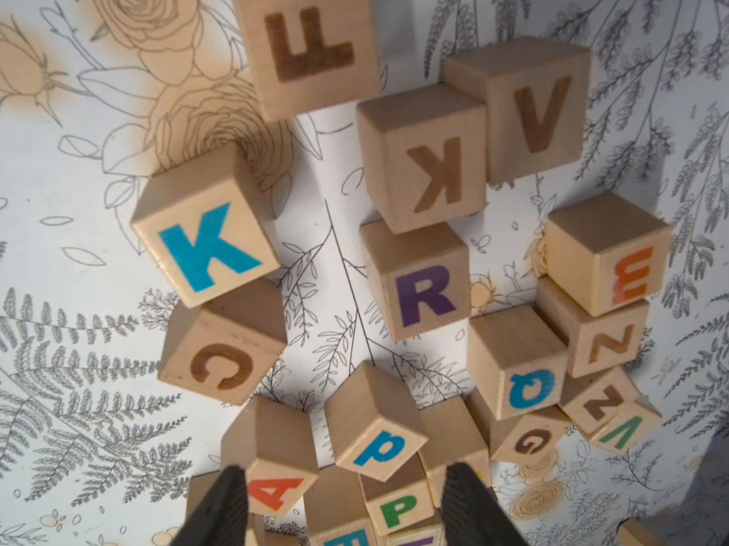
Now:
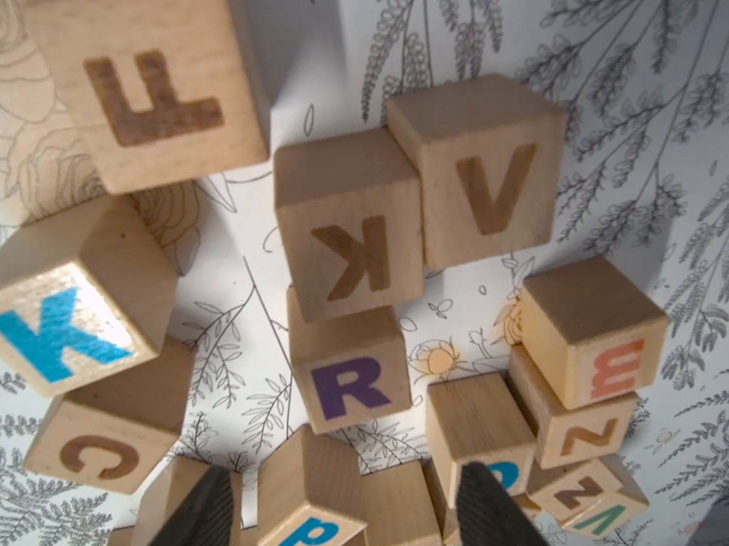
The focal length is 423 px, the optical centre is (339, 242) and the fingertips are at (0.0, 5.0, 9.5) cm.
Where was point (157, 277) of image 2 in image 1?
[262, 214]
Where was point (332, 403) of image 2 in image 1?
[409, 311]
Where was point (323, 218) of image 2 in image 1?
[416, 140]
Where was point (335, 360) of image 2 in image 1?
[415, 268]
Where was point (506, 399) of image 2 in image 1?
[538, 322]
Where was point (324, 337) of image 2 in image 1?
[406, 248]
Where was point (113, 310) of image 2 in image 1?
[253, 223]
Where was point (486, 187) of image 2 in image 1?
[535, 112]
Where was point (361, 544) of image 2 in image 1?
[420, 463]
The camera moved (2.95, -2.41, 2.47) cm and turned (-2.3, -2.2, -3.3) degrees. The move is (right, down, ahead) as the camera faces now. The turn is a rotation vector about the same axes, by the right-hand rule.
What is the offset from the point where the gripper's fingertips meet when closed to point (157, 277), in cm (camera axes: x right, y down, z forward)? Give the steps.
Match in image 1: (262, 214)
Lens distortion: small
Corrected for the turn = (262, 214) rotated by (2.3, 2.2, 3.3) degrees = (281, 193)
Shift in x = 281 − 157 = 124 px
Pixels from centre = 281 − 339 = -58 px
Depth = (focal length × move right − pixels from centre × move ahead) ÷ shift = (423 × 2.95 − (-58) × 2.47) ÷ 124 = (1247.85 − (-143.26)) ÷ 124 = 1391.11 ÷ 124 = 11.2 cm
Right of the camera = (x − centre x) × depth ÷ focal length = (157 − 339) × 11.2 ÷ 423 = -4.8 cm
Down from the camera = (y − centre y) × depth ÷ focal length = (277 − 242) × 11.2 ÷ 423 = 0.9 cm
Offset = (right, down, depth) − fingertips = (-4.8, 0.9, 11.2) − (0.0, 5.0, 9.5) = (-4.8, -4.1, 1.7) cm
Would the fingertips close on that exact spot? no
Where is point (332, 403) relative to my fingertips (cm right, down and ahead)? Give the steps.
Match in image 1: (409, 311)
Lens distortion: small
Corrected for the turn = (409, 311) rotated by (2.3, 2.2, 3.3) degrees = (422, 298)
Shift in y = 298 − 403 = -105 px
Pixels from centre = 298 − 242 = 56 px
Depth = (focal length × move down − pixels from centre × move ahead) ÷ shift = (423 × (-2.41) − 56 × 2.47) ÷ (-105) = (-1019.43 − 138.32) ÷ (-105) = -1157.75 ÷ (-105) = 11.0 cm
Right of the camera ≈ -0.2 cm
Down from the camera ≈ 3.9 cm
Offset = (right, down, depth) − fingertips = (-0.2, 3.9, 11.0) − (0.0, 5.0, 9.5) = (-0.2, -1.1, 1.5) cm
Would the fingertips close on that exact spot? no
